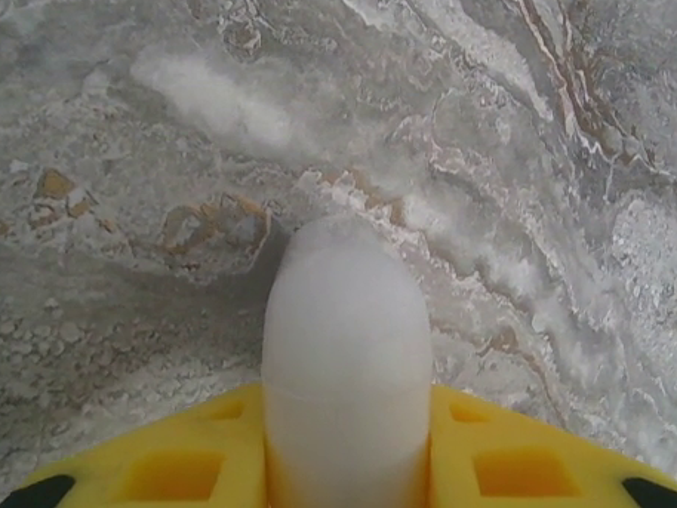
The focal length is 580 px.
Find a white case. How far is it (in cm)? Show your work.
Pixel: (345, 393)
Opposite edges: (262, 386), (430, 386)
Size in pixels = 430 - 262 = 168 px
True size ≈ 2.0 cm
Depth = focal length * true size / size in pixels = 580 * 2.0 / 168 = 6.9 cm
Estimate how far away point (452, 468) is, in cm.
6.4
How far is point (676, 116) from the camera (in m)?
0.21
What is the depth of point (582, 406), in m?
0.18
